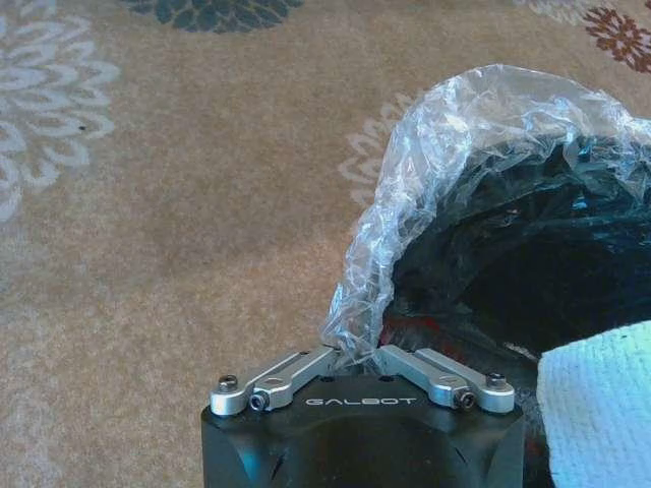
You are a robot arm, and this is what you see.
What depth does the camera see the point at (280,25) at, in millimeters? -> Roughly 672mm.
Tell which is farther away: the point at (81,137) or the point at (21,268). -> The point at (81,137).
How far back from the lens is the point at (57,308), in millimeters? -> Roughly 408mm.
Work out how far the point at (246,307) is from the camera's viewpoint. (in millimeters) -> Roughly 454mm.
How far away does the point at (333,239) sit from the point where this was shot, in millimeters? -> Roughly 518mm.
